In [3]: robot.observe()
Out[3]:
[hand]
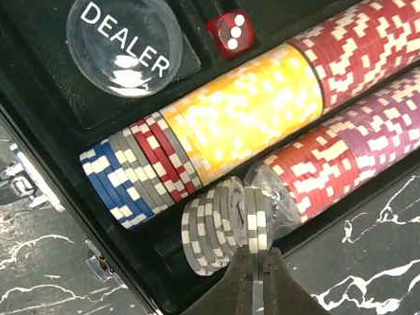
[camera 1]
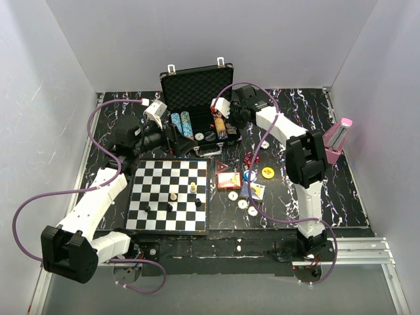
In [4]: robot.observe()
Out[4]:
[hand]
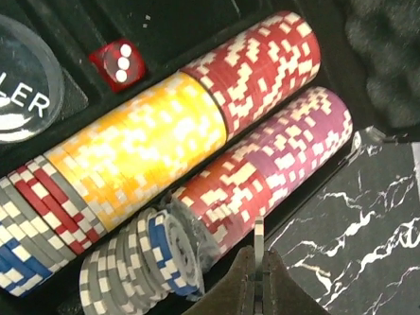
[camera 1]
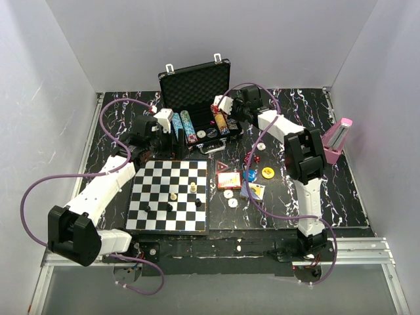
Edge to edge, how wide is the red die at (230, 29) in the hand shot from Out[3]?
20 mm.

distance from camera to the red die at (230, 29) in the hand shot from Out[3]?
169 mm.

